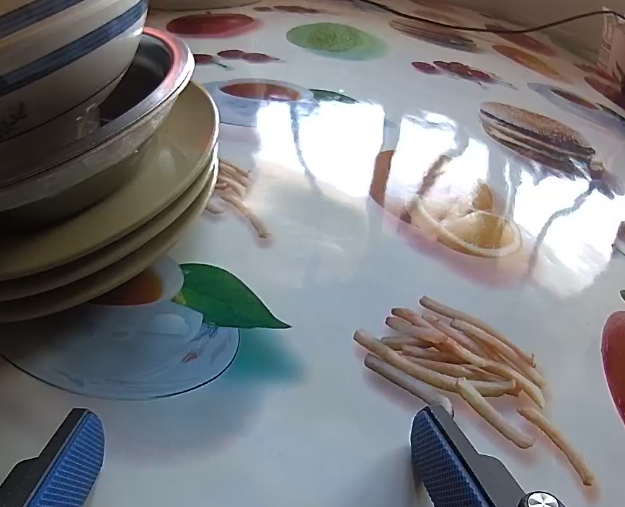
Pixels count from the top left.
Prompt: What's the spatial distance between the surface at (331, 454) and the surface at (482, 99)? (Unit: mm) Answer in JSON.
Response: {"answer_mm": 274}

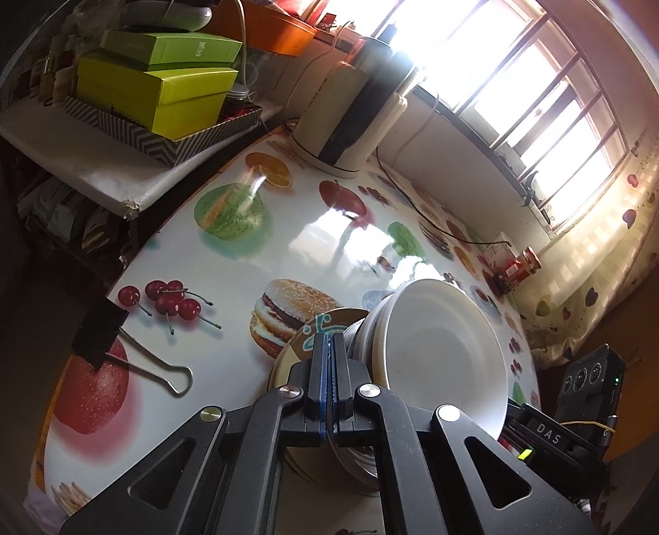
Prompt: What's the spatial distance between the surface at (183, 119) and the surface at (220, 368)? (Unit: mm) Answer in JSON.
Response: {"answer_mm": 302}

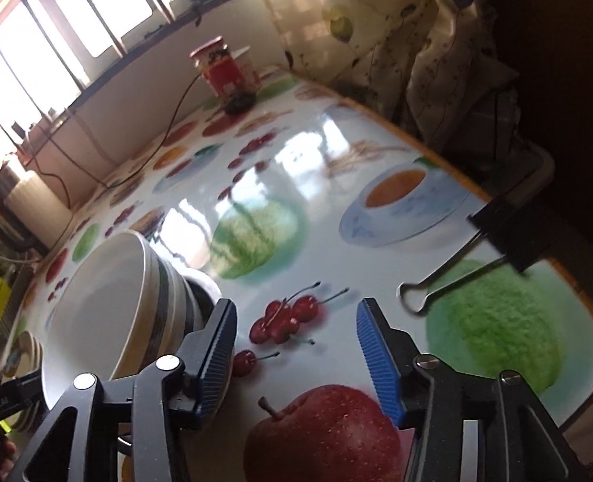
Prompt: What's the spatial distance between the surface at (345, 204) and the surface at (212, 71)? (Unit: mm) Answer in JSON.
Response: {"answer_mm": 351}

